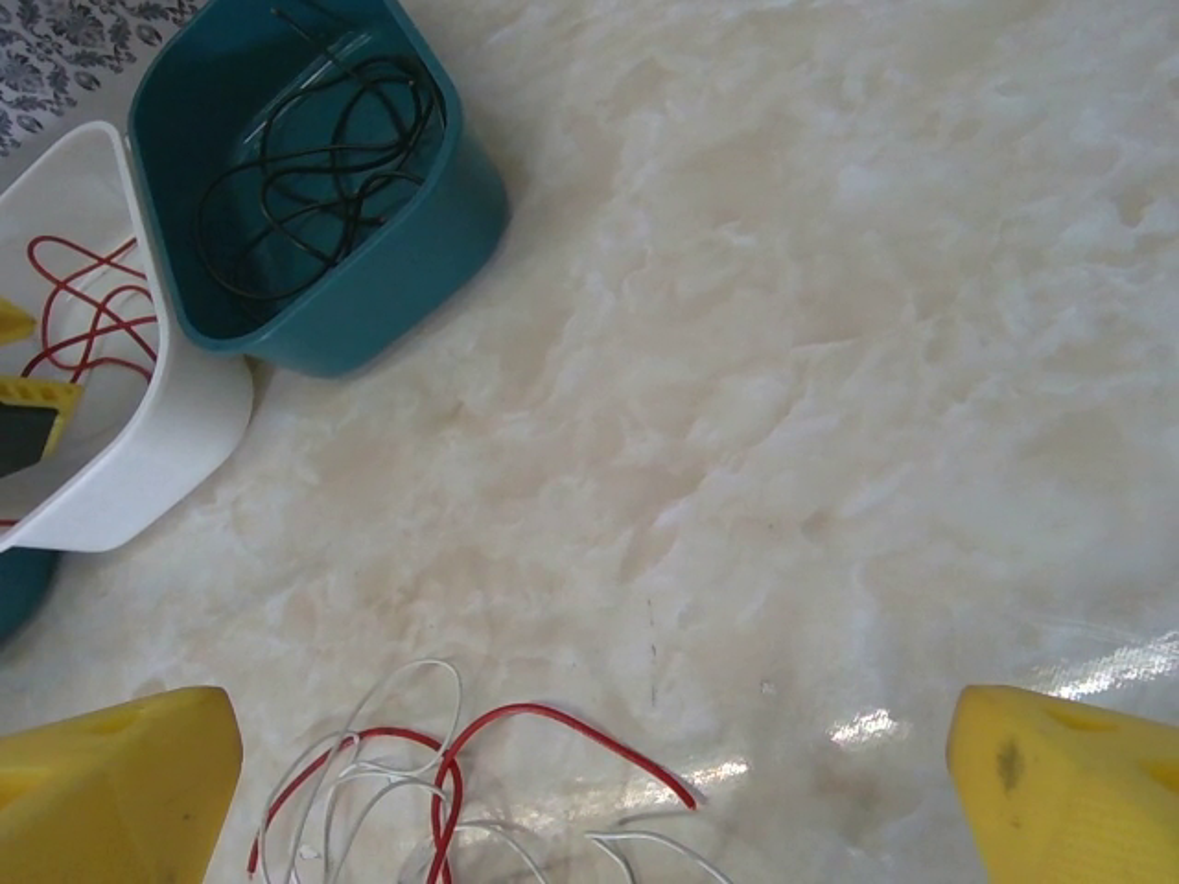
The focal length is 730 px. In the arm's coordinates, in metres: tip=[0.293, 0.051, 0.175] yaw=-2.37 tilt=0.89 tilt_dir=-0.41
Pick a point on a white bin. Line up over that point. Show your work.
White bin: pixel (140, 442)
Where the gripper would land: (806, 718)
Offset right in the image ≈ -0.273 m
Offset up in the image ≈ 0.118 m
Image right, in the arm's axes = (cos(yaw), sin(yaw)) = (cos(-2.37), sin(-2.37)) = (-0.717, -0.697)
Image up, in the arm's axes = (-sin(yaw), cos(yaw)) = (0.697, -0.717)
Move = offset right × image right + offset up × image up = -0.273 × (-0.717, -0.697) + 0.118 × (0.697, -0.717) = (0.278, 0.106) m
Goal = tip + move = (0.293, 0.051) + (0.278, 0.106) = (0.571, 0.157) m
Length of the move = √(0.278² + 0.106²) = 0.298 m
Lined up to begin with (within 0.02 m)? 0.298 ≥ 0.02, so no
